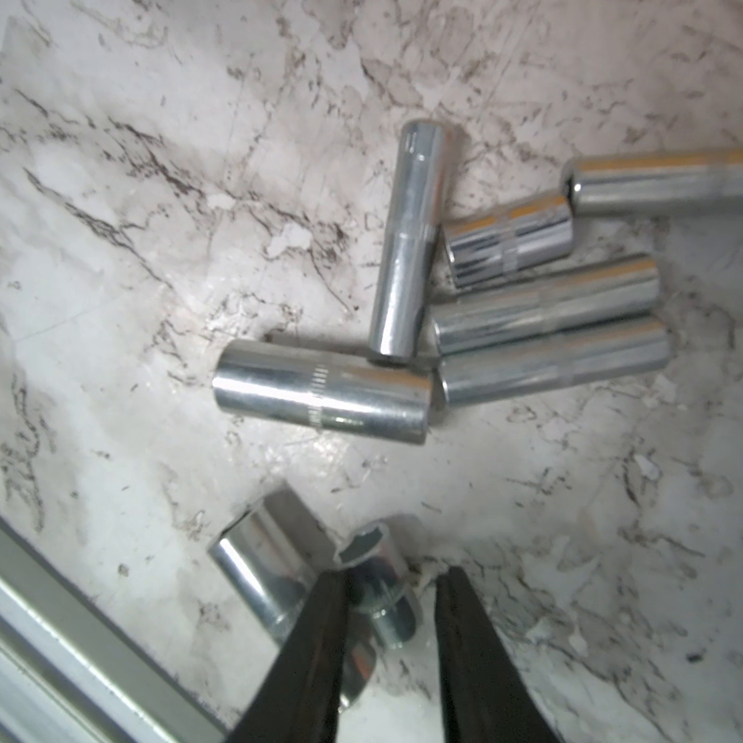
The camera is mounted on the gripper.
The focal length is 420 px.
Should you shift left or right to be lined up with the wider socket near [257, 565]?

Left, I think.

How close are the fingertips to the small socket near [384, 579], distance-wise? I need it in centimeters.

I'd put it at 0.5 centimeters.

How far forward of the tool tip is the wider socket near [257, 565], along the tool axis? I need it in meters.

Approximately 0.008 meters.

